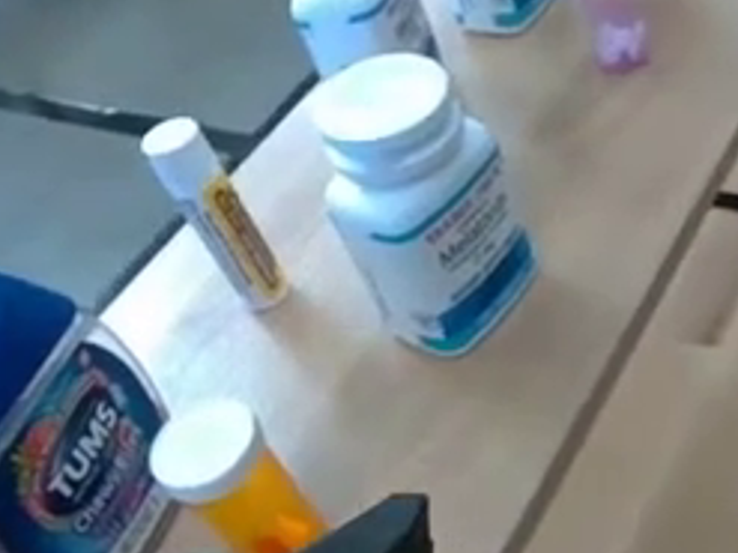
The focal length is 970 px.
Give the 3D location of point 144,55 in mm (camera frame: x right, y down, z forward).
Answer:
(-560, -571, 2792)

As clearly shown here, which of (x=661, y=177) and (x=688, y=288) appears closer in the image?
(x=661, y=177)

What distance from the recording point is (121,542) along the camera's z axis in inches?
11.45

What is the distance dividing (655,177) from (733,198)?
0.214 m

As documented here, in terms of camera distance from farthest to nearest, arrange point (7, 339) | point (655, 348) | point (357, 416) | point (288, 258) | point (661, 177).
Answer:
point (655, 348)
point (288, 258)
point (661, 177)
point (357, 416)
point (7, 339)

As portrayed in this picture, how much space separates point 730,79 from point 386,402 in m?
0.189

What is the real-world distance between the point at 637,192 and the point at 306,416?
0.140 meters

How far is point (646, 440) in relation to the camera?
0.439m

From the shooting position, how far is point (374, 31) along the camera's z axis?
39.4 cm

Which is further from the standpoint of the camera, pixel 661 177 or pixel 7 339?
pixel 661 177

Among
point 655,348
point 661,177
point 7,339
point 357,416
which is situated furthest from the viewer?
point 655,348

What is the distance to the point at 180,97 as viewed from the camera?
258.5 cm

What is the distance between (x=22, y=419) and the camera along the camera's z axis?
263mm

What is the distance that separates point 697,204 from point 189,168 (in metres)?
0.168

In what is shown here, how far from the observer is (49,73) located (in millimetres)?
2865

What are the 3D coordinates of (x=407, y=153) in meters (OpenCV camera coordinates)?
(0.012, -0.034, 0.278)

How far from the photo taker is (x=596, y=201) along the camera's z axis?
34.5 centimetres

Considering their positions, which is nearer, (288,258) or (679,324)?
(288,258)

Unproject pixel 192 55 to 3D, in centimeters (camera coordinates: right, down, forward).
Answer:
(-42.9, -56.3, 272.1)

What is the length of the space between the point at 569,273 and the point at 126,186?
211.1cm

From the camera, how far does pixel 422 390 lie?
30.8 cm

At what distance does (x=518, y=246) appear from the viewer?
12.65 inches

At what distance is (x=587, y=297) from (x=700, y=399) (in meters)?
0.166
